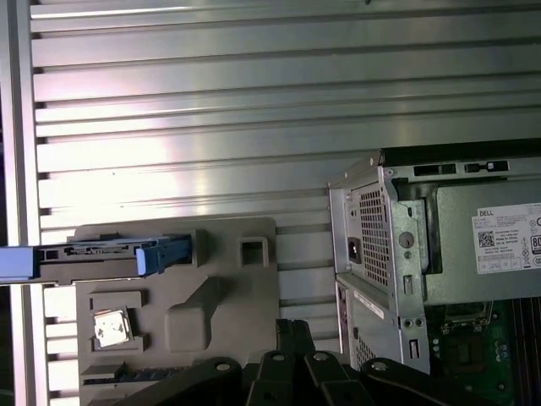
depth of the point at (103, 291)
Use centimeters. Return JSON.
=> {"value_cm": 35.5}
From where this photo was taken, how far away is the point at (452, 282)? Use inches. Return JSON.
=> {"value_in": 8.4}
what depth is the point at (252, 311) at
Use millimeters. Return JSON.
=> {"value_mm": 363}
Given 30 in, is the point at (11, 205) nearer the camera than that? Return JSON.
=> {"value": true}
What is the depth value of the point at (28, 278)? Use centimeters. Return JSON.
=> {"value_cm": 20.6}
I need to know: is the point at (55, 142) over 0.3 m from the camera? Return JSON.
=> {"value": true}
